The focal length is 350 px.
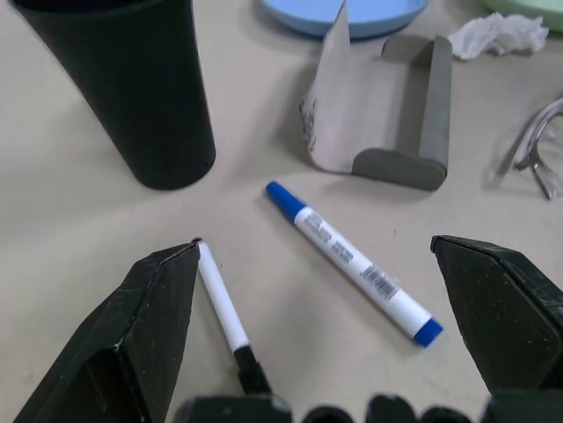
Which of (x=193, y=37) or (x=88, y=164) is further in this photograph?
(x=88, y=164)

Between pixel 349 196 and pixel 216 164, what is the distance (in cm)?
8.4

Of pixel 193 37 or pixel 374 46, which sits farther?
pixel 374 46

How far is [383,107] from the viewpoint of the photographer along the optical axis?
23.9 cm

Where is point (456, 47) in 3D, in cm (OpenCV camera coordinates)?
(14.0, -13.4, 27.6)

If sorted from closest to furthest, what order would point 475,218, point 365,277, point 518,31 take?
point 365,277
point 475,218
point 518,31

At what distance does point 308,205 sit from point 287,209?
0.011 metres

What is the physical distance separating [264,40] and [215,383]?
27.6 centimetres

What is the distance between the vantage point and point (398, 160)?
0.184 metres

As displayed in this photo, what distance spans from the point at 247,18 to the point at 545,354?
35.2 centimetres

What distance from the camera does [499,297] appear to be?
0.074m

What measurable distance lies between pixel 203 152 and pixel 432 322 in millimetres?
145

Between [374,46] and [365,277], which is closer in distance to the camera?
[365,277]

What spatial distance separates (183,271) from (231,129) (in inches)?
6.36

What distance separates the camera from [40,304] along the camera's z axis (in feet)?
0.530

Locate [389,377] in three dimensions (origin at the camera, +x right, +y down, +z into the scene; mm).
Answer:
(44, 67, 141)

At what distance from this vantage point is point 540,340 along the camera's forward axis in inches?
2.44

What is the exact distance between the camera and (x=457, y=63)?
0.271m

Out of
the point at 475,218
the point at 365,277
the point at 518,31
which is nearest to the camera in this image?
the point at 365,277

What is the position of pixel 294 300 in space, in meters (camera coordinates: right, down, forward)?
(0.006, 0.040, 0.160)

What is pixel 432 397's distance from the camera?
0.450 feet

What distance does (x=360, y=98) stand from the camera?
24.6 centimetres

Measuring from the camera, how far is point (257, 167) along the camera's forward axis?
0.699ft
